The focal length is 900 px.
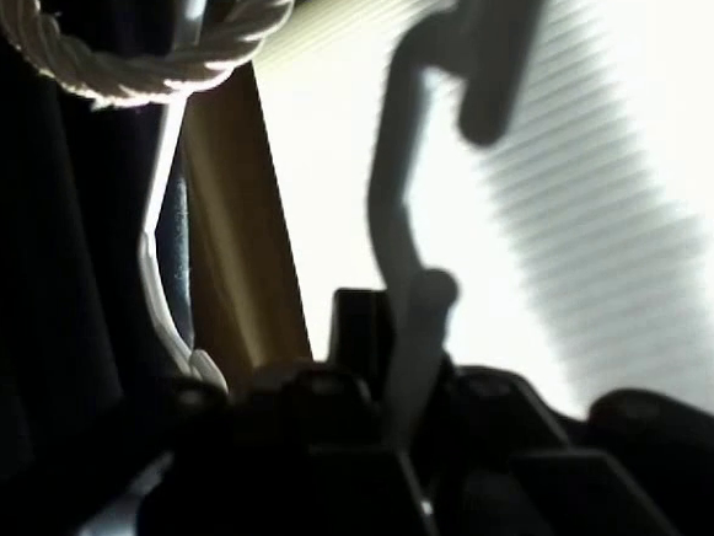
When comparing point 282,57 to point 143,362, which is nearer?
point 143,362

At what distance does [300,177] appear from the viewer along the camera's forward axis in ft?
3.903

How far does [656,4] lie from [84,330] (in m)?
0.867

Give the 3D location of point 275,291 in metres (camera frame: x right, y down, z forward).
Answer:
(-0.100, 0.029, 1.108)

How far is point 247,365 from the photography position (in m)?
1.040

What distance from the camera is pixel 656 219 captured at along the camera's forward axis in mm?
1030

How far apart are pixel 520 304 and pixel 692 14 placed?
14.47 inches

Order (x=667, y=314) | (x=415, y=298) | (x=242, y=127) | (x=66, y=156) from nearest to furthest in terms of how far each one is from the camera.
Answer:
(x=415, y=298), (x=66, y=156), (x=667, y=314), (x=242, y=127)

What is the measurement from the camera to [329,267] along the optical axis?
1.156 meters

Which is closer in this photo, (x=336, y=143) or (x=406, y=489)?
(x=406, y=489)

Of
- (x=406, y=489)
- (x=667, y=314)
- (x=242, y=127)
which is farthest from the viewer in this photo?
(x=242, y=127)

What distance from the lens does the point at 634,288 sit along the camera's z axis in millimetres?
1028

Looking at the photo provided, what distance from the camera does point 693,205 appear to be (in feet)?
3.350

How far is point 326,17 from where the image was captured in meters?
1.217

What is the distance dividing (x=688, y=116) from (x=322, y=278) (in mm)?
447

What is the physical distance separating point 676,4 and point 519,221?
29.2 centimetres

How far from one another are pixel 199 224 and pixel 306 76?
0.285 meters

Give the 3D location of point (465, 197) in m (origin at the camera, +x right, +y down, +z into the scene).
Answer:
(0.125, -0.084, 1.106)

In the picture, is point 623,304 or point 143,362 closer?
point 143,362

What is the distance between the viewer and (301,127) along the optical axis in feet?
3.936

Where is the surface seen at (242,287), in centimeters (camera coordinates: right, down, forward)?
(-13.6, 2.3, 107.0)

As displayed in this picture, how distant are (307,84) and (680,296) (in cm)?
52.1

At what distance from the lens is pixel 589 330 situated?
1.038 metres
